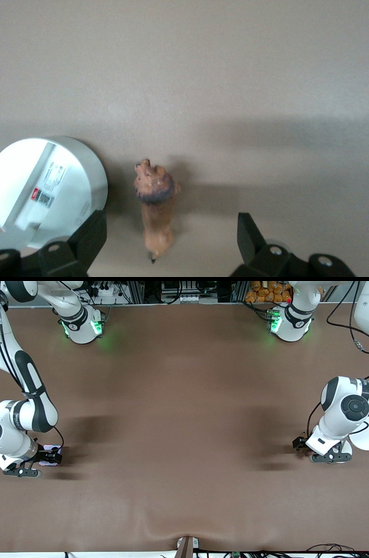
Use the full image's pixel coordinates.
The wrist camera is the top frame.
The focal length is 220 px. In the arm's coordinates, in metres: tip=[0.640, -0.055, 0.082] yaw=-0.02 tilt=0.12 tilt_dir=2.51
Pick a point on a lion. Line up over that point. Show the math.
Lion: pixel (155, 212)
Spot straight below the gripper: (184, 194)
Gap right in the picture ≈ -0.019 m
Gap up in the picture ≈ 0.001 m
Picture right, in the arm's axes = (cos(yaw), sin(yaw)) = (cos(-0.02), sin(-0.02)) = (1.000, -0.020)
Picture up, in the arm's axes = (-sin(yaw), cos(yaw)) = (0.020, 1.000)
Move = gap right × picture right + gap up × picture up = -0.019 × (1.000, -0.020) + 0.001 × (0.020, 1.000) = (-0.019, 0.001) m
Target = tip + move = (0.640, -0.055) + (-0.019, 0.001) = (0.621, -0.054) m
Length of the move = √((-0.019)² + 0.001²) = 0.019 m
Lined up to begin with (within 0.02 m)? 0.019 < 0.02, so yes
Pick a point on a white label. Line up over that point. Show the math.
White label: pixel (50, 184)
Spot straight below the gripper: (184, 194)
Gap right in the picture ≈ -0.138 m
Gap up in the picture ≈ 0.018 m
Picture right, in the arm's axes = (cos(yaw), sin(yaw)) = (cos(-0.02), sin(-0.02)) = (1.000, -0.020)
Picture up, in the arm's axes = (-sin(yaw), cos(yaw)) = (0.020, 1.000)
Move = gap right × picture right + gap up × picture up = -0.138 × (1.000, -0.020) + 0.018 × (0.020, 1.000) = (-0.138, 0.021) m
Target = tip + move = (0.640, -0.055) + (-0.138, 0.021) = (0.502, -0.034) m
Length of the move = √((-0.138)² + 0.021²) = 0.140 m
Lined up to begin with (within 0.02 m)? 0.140 ≥ 0.02, so no
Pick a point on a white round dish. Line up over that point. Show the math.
White round dish: pixel (86, 167)
Spot straight below the gripper: (184, 194)
Gap right in the picture ≈ -0.096 m
Gap up in the picture ≈ 0.035 m
Picture right, in the arm's axes = (cos(yaw), sin(yaw)) = (cos(-0.02), sin(-0.02)) = (1.000, -0.020)
Picture up, in the arm's axes = (-sin(yaw), cos(yaw)) = (0.020, 1.000)
Move = gap right × picture right + gap up × picture up = -0.096 × (1.000, -0.020) + 0.035 × (0.020, 1.000) = (-0.095, 0.037) m
Target = tip + move = (0.640, -0.055) + (-0.095, 0.037) = (0.545, -0.018) m
Length of the move = √((-0.095)² + 0.037²) = 0.102 m
Lined up to begin with (within 0.02 m)? 0.102 ≥ 0.02, so no
